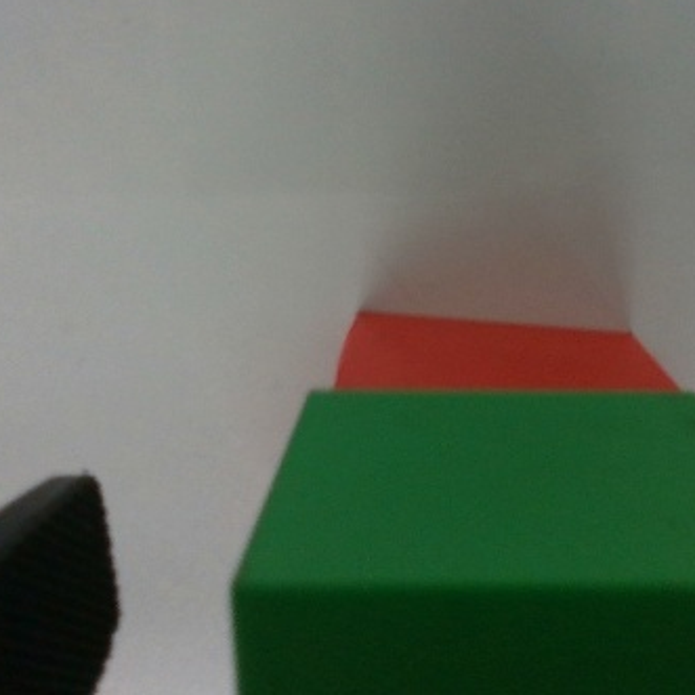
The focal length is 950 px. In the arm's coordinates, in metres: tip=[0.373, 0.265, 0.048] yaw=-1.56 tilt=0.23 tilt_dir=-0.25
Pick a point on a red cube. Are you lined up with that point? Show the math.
Red cube: pixel (502, 351)
Spot straight below the gripper: (455, 462)
Offset right in the picture ~ 0.007 m
Offset up in the picture ~ 0.022 m
Picture right, in the arm's axes = (cos(yaw), sin(yaw)) = (cos(-1.56), sin(-1.56)) = (0.011, -1.000)
Picture up, in the arm's axes = (-sin(yaw), cos(yaw)) = (1.000, 0.011)
Move = offset right * picture right + offset up * picture up = 0.007 * (0.011, -1.000) + 0.022 * (1.000, 0.011) = (0.022, -0.007) m
Goal = tip + move = (0.373, 0.265) + (0.022, -0.007) = (0.395, 0.258) m
Distance to move = sqrt(0.022**2 + (-0.007)**2) = 0.023 m
Lined up (within 0.02 m)? 0.023 >= 0.02, so no
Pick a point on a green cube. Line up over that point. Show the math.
Green cube: pixel (551, 549)
Spot straight below the gripper: (455, 462)
Offset right in the picture ~ 0.002 m
Offset up in the picture ~ 0.018 m, after correcting for the viewing angle (in raw pixels, the point is below the landing spot)
Picture right, in the arm's axes = (cos(yaw), sin(yaw)) = (cos(-1.56), sin(-1.56)) = (0.011, -1.000)
Picture up, in the arm's axes = (-sin(yaw), cos(yaw)) = (1.000, 0.011)
Move = offset right * picture right + offset up * picture up = 0.002 * (0.011, -1.000) + 0.018 * (1.000, 0.011) = (0.018, -0.002) m
Goal = tip + move = (0.373, 0.265) + (0.018, -0.002) = (0.391, 0.263) m
Distance to move = sqrt(0.018**2 + (-0.002)**2) = 0.018 m
Already lined up (within 0.02 m)? 0.018 < 0.02, so yes
